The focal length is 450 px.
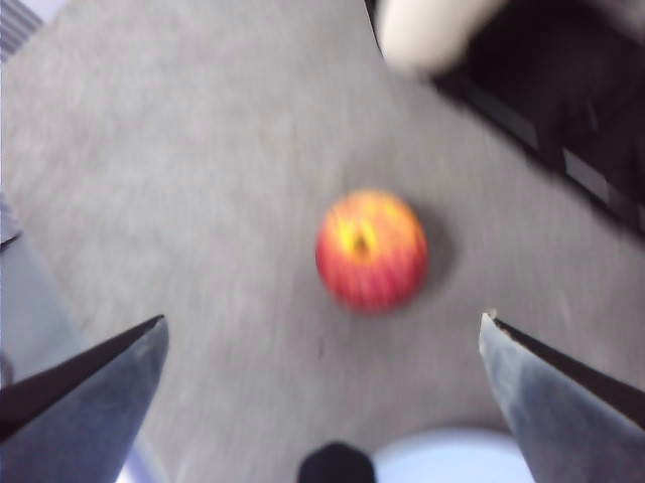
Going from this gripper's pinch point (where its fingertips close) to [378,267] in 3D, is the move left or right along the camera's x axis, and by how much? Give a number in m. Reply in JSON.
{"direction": "right", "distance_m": 0.029}

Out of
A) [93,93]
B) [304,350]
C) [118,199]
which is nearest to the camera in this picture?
[304,350]

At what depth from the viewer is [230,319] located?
360mm

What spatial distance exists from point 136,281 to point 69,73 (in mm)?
259

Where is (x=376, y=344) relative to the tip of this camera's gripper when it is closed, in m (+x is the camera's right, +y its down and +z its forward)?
(0.033, 0.049, 0.189)

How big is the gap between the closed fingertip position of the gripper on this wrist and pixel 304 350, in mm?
211

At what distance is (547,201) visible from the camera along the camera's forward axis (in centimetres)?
31.5

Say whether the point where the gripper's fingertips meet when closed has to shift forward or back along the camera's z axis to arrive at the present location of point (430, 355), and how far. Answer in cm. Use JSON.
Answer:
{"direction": "forward", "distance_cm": 17.7}

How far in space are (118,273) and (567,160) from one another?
0.365 m

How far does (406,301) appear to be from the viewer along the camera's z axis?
0.325m

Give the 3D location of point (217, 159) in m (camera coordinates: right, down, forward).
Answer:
(-0.101, -0.072, 0.404)

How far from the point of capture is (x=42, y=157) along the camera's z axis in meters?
0.465

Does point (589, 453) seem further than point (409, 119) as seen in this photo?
No

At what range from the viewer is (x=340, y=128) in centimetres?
37.7

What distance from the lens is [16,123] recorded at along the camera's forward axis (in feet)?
1.607

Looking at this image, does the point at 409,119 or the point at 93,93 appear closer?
the point at 409,119

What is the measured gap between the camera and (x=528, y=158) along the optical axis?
0.326m

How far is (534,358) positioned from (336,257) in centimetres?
18.6

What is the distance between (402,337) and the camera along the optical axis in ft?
1.047

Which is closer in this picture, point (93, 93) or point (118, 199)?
point (118, 199)

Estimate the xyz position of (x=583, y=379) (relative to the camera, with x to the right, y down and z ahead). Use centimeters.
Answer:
(5.2, 2.9, 9.4)

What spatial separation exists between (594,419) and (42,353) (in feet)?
1.444

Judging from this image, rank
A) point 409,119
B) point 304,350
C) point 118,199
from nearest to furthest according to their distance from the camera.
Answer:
point 304,350, point 409,119, point 118,199

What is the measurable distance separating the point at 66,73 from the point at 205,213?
0.831 feet

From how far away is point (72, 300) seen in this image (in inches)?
15.98

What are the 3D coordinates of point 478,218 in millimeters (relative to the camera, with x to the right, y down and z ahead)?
(106, -15, 326)

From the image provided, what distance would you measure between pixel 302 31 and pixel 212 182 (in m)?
0.161
